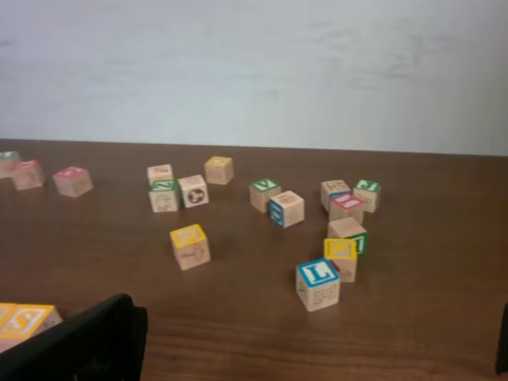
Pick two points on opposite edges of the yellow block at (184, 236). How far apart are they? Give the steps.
True size: about 3.0 cm
Opposite edges: (173, 240), (202, 231)
Size in the image = sqrt((202 - 173)^2 + (240 - 231)^2) = 30 px
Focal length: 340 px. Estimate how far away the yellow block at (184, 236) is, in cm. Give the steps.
Depth = focal length * true size / size in the image = 340 * 3.0 / 30 = 34.0 cm
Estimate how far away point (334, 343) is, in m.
0.274
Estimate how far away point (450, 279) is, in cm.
33.7
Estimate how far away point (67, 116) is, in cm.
62.0
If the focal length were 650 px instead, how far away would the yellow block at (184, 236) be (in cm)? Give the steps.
Depth = focal length * true size / size in the image = 650 * 3.0 / 30 = 65.0 cm
